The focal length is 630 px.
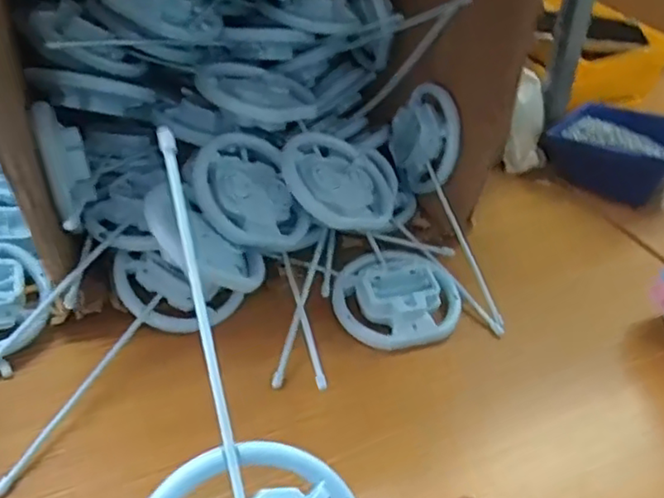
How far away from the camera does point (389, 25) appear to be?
61.3cm

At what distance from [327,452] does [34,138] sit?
1.023ft

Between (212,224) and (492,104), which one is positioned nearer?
(212,224)

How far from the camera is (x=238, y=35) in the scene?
58.5cm

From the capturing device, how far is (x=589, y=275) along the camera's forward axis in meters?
0.591

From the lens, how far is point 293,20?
596 mm

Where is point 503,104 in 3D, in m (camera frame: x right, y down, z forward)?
(0.147, -0.123, 0.534)

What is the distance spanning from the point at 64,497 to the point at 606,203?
0.558 m

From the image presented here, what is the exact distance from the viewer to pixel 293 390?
468 millimetres

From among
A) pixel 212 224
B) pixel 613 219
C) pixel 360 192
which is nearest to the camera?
pixel 212 224

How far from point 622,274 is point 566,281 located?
5.1cm

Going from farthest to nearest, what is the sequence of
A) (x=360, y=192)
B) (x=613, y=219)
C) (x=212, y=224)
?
(x=613, y=219) > (x=360, y=192) > (x=212, y=224)

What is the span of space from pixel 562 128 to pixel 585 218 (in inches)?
4.63

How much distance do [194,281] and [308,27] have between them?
15.21 inches

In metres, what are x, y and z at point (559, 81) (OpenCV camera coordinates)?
(0.245, -0.180, 0.673)

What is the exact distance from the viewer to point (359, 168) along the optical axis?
0.556 m

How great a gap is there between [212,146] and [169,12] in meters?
0.124

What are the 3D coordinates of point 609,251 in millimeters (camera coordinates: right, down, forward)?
(269, 3, 604)

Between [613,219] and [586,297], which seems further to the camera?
[613,219]

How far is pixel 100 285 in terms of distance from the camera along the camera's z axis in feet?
1.699

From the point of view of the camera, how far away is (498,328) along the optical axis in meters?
0.513

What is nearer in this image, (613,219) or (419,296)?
(419,296)

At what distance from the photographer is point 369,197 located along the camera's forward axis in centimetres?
54.3
